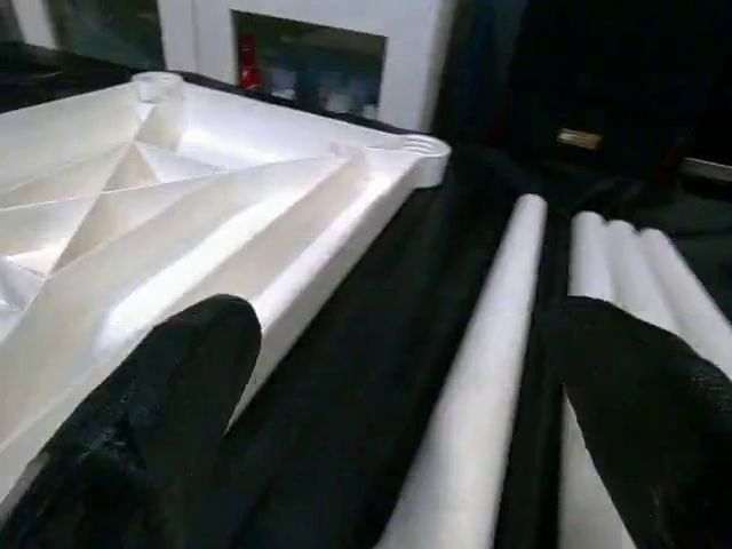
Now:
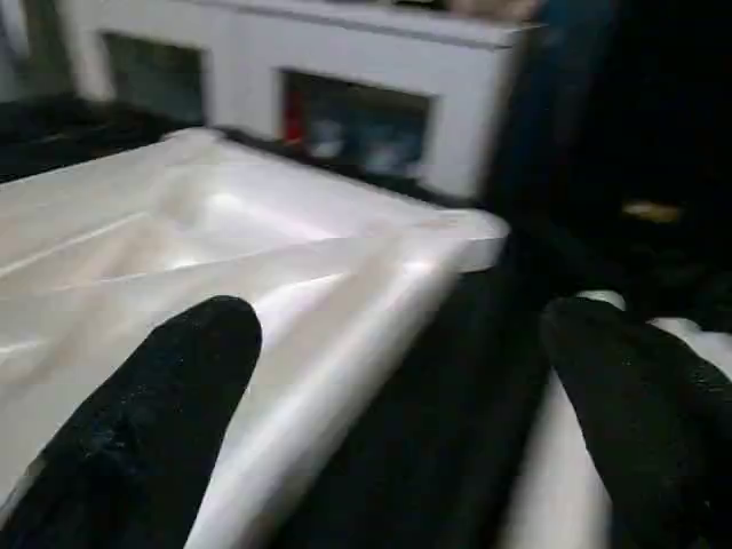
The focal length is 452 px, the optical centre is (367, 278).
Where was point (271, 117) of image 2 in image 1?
[226, 63]
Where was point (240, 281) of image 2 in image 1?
[221, 194]
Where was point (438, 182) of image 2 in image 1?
[390, 120]
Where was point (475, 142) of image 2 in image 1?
[422, 80]
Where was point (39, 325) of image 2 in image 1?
[49, 228]
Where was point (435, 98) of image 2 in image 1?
[384, 39]
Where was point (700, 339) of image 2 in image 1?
[605, 224]
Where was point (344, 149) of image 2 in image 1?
[299, 96]
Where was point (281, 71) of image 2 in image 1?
[234, 15]
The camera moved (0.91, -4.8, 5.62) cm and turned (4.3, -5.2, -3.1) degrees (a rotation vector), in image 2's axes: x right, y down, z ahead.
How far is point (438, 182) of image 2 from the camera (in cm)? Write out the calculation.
Same point in image 1: (390, 120)
Lens distortion: small
Corrected for the turn = (390, 120) rotated by (-4.3, 5.2, 3.1) degrees = (438, 158)
Disparity in y = 158 - 182 = -24 px
Pixels from centre = 158 - 278 = -120 px
Depth = (focal length * move down - pixels from centre * move ahead) / disparity = (452 * (-4.8) - (-120) * 5.62) / (-24) = (-2169.6 - (-674.4)) / (-24) = -1495.2 / (-24) = 62.3 cm
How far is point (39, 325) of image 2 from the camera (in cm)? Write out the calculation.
Same point in image 1: (49, 228)
Lens distortion: small
Corrected for the turn = (49, 228) rotated by (-4.3, 5.2, 3.1) degrees = (111, 249)
Disparity in y = 249 - 325 = -76 px
Pixels from centre = 249 - 278 = -29 px
Depth = (focal length * move down - pixels from centre * move ahead) / disparity = (452 * (-4.8) - (-29) * 5.62) / (-76) = (-2169.6 - (-162.98)) / (-76) = -2006.62 / (-76) = 26.4 cm
